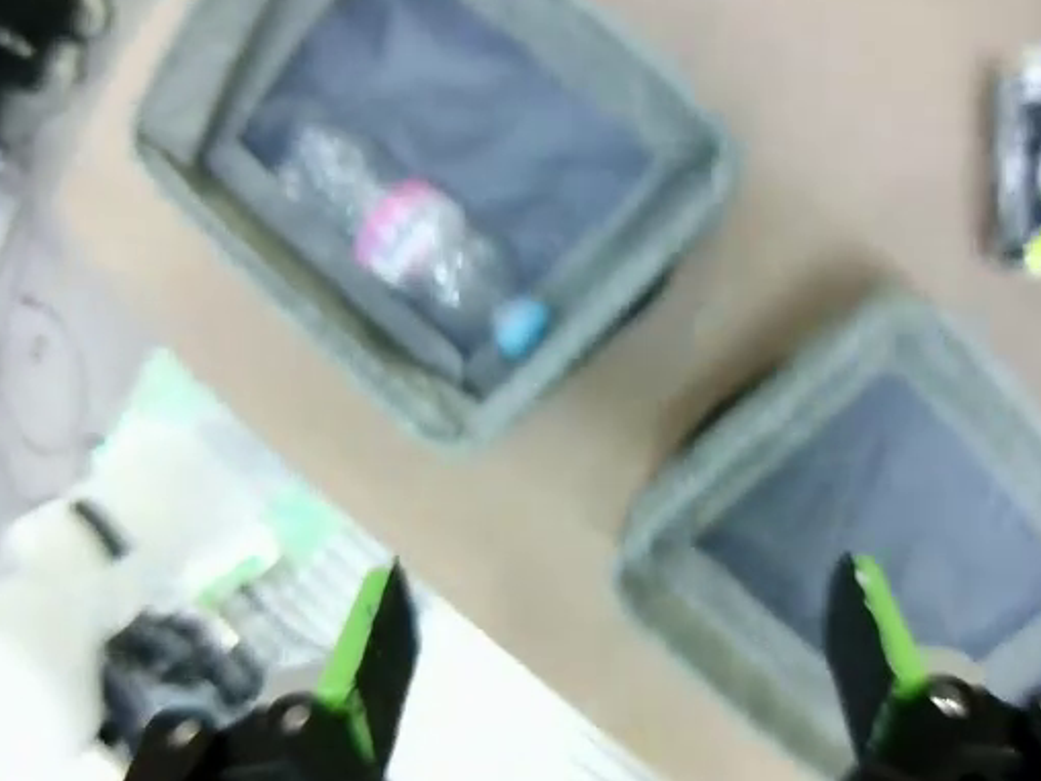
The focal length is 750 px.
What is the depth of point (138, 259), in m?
0.47
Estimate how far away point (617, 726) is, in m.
0.48
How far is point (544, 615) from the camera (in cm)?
47.3
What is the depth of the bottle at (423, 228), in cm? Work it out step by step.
True span ≈ 5.5 cm
Opposite edges: (383, 280), (448, 198)
Apparent span = √((448 - 383)² + (280 - 198)²) = 105 px
Depth = focal length × true span / apparent span = 750 × 5.5 / 105 = 39.3 cm
